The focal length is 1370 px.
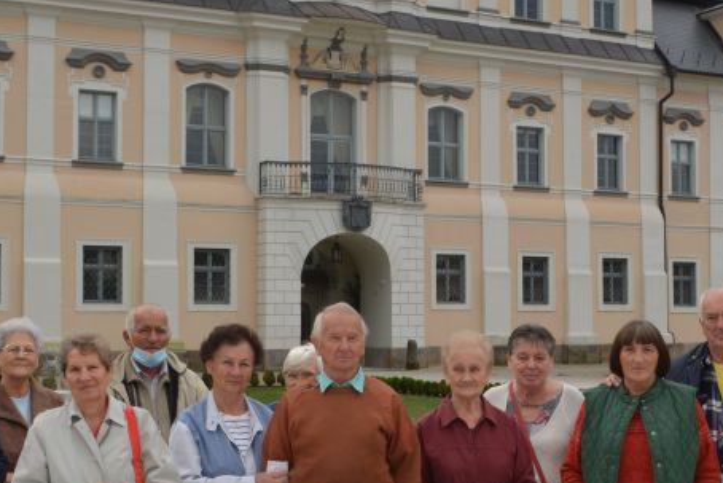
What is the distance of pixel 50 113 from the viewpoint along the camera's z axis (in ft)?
94.0

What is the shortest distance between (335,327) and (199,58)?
25.2 m

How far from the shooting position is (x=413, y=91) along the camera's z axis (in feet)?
106

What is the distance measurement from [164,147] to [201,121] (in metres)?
1.15

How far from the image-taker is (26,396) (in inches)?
249

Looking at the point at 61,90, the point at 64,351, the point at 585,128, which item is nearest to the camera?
the point at 64,351

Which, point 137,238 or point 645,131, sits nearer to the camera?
point 137,238

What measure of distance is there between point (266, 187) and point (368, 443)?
24.9m

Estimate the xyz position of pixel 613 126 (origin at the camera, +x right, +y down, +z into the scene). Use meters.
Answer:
(6.54, -2.97, 35.46)

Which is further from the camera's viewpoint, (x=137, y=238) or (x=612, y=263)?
(x=612, y=263)

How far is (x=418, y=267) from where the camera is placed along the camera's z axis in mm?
31915

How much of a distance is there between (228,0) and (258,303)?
6702mm

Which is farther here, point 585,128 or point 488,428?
point 585,128

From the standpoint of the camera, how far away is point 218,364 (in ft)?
19.1

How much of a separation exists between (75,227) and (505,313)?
35.1 feet

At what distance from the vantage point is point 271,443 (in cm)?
565

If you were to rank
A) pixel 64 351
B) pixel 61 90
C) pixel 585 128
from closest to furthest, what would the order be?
1. pixel 64 351
2. pixel 61 90
3. pixel 585 128

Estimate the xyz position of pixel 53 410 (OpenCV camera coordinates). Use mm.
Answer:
(-1242, 681, 5582)

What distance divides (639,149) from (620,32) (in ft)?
10.1

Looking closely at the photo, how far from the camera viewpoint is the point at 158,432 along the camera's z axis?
573 centimetres

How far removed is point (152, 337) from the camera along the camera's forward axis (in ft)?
20.9

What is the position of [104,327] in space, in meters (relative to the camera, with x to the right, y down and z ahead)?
(-5.38, 1.80, 28.92)

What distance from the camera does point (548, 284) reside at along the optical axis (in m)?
34.1
